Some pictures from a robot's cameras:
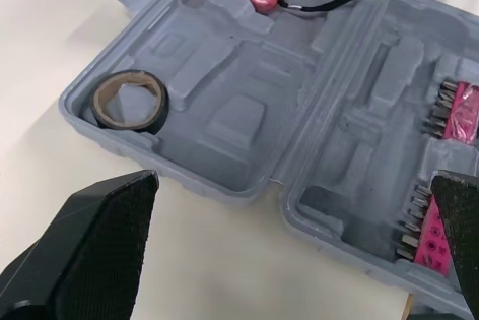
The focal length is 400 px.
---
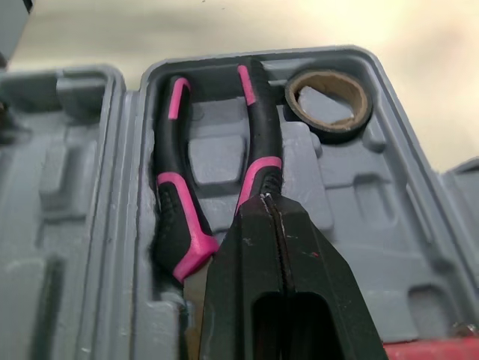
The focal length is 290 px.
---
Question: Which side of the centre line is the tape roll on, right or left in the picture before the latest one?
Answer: Left.

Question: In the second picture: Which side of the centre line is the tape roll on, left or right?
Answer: Right.

